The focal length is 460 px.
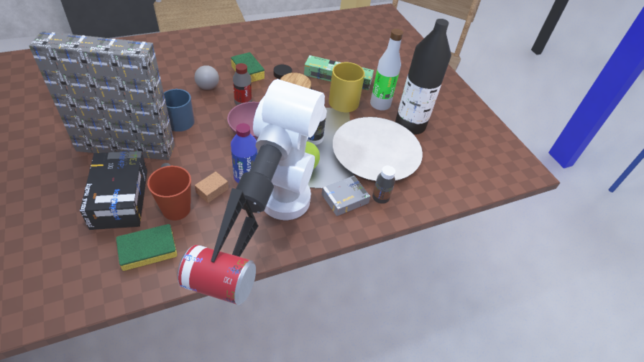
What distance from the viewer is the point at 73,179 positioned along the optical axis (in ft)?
3.438

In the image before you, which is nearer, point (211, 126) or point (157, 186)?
point (157, 186)

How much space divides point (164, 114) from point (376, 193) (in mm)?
518

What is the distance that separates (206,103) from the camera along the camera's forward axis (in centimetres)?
126.2

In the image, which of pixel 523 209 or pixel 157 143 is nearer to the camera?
pixel 157 143

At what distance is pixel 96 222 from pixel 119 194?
0.246 ft

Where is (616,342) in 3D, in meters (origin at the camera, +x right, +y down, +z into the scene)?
(1.221, 0.672, 1.900)

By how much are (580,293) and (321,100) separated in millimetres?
1768

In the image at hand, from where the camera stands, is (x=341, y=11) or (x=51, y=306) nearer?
(x=51, y=306)

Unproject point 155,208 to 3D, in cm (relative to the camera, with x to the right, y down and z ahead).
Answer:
(-36.8, 6.1, 101.4)

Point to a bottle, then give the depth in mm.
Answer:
[241,85], 1204 mm

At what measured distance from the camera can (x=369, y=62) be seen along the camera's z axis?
1460 mm

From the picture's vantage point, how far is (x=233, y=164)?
1.043 meters

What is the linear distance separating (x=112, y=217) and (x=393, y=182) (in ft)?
1.985

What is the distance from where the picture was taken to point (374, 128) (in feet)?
4.059

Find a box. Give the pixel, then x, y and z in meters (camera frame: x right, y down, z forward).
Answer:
[345,195], at (0.053, 0.034, 1.049)

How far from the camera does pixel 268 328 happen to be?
5.938 feet

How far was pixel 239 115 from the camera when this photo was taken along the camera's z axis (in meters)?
1.207

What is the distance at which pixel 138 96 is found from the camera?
967 millimetres

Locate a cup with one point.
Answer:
(169, 186)
